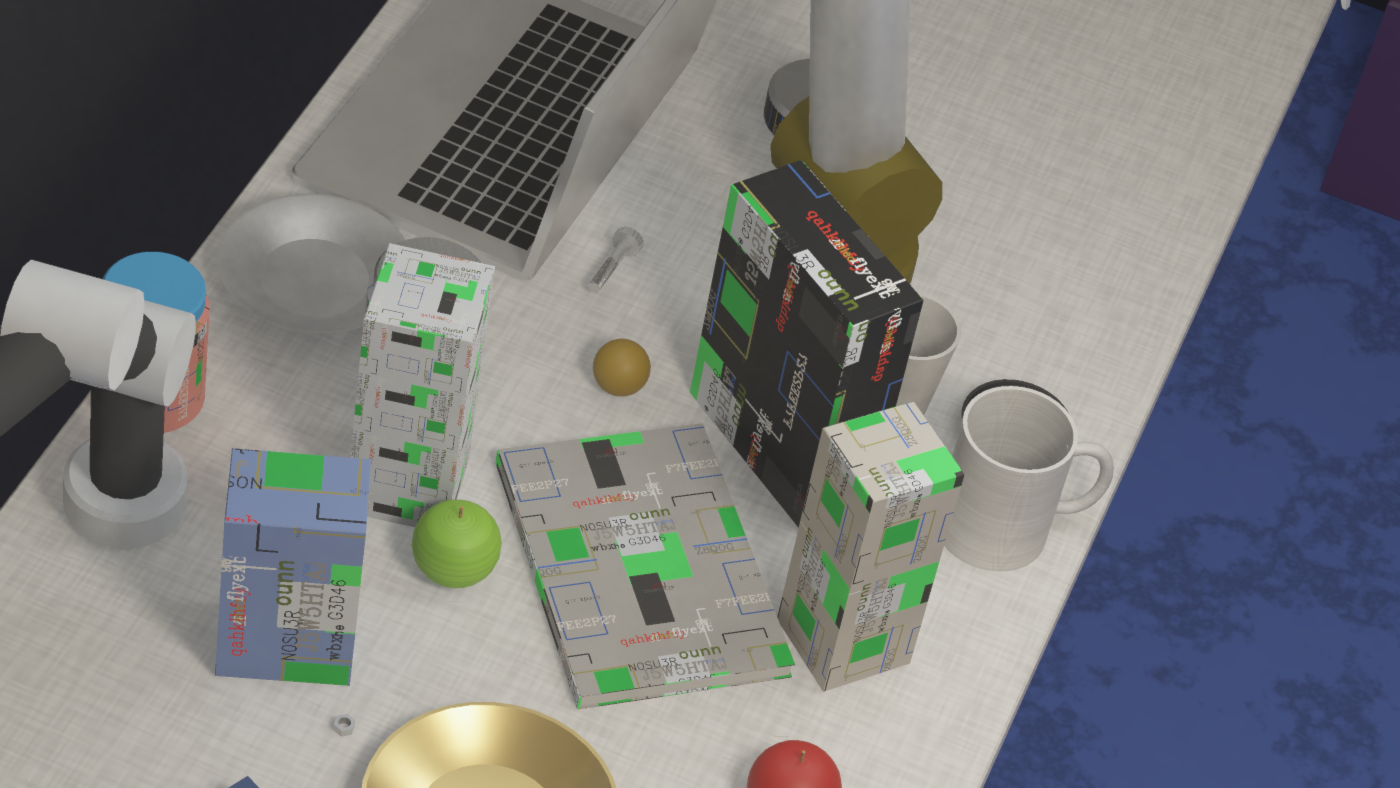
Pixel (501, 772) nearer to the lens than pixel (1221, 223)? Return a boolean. True
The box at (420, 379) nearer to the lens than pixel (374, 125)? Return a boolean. True
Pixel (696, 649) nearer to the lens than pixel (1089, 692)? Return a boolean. True
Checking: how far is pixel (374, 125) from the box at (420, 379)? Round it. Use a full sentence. Measured in 3D, the distance from pixel (374, 125) to the box at (420, 379) is 0.4 m.
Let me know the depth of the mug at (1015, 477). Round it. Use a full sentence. The range from the camera to the mug at (1015, 477) is 2.5 m.
